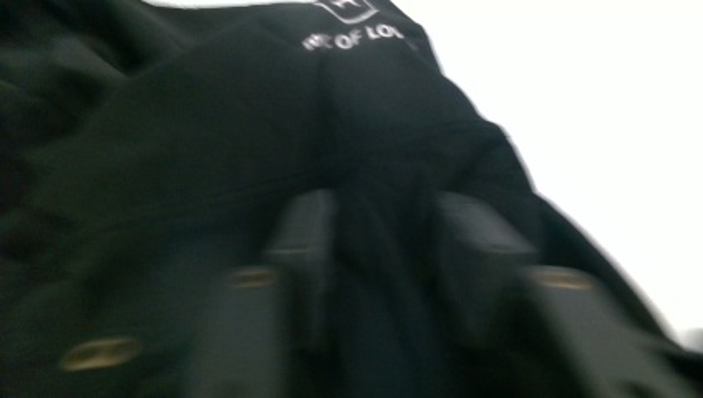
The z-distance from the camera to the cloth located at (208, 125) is 14.1 centimetres.
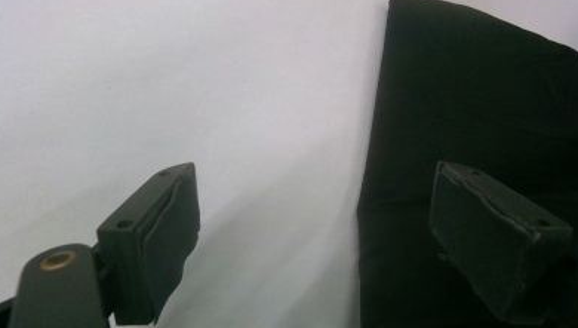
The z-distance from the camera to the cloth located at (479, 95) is 19.3 centimetres.
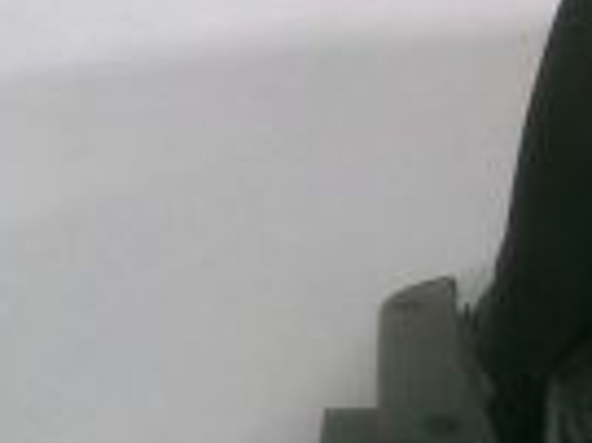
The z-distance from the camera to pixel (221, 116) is 22.9 centimetres.
